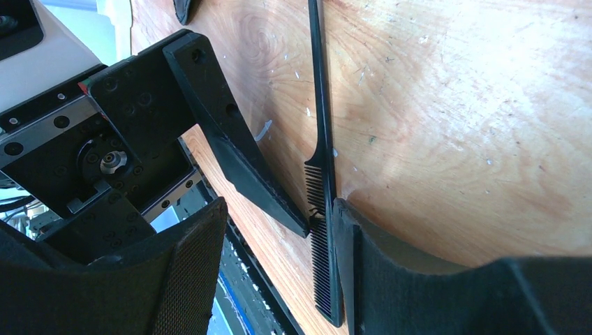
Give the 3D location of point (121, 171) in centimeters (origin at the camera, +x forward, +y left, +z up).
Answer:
(17.1, 9.9, -0.3)

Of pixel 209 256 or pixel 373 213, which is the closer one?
pixel 209 256

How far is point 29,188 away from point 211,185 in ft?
0.59

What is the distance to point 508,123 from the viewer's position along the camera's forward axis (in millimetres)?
85

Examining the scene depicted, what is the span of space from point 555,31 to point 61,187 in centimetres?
20.3

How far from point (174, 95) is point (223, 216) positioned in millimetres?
74

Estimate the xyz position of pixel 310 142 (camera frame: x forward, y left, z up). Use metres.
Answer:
(0.163, -0.009, 0.013)

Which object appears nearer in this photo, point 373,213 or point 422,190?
point 422,190

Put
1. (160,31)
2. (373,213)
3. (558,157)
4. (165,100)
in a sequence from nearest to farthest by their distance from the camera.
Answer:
(558,157) → (373,213) → (165,100) → (160,31)

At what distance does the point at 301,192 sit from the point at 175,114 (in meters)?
0.09

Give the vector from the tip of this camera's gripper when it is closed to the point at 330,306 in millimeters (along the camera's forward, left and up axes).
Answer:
(23, -27, -62)

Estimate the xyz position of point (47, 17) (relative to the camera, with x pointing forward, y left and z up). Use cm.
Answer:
(12.5, 10.3, 6.2)

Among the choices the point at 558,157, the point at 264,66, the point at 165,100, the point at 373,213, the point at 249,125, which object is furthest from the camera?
the point at 249,125

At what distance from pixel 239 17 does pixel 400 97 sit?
13.7 cm

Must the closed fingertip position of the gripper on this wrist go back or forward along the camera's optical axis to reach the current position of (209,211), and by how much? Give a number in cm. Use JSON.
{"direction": "back", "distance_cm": 3.1}

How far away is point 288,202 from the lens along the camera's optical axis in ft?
0.56

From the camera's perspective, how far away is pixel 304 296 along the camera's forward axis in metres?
0.20

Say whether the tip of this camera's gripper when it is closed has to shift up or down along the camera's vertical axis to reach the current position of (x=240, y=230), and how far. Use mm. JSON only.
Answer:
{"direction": "down", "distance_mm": 39}

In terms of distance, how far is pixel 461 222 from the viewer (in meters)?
0.10

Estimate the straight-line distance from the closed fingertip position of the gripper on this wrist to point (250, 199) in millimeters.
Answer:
49

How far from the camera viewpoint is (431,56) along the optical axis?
10.0 centimetres

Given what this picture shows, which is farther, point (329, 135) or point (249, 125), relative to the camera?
point (249, 125)

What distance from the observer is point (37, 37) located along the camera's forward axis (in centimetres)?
12.4

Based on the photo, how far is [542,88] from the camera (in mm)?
78

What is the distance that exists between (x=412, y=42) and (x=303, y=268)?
14.5 cm

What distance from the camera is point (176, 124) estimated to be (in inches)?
6.72

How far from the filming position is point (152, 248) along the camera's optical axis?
0.272ft
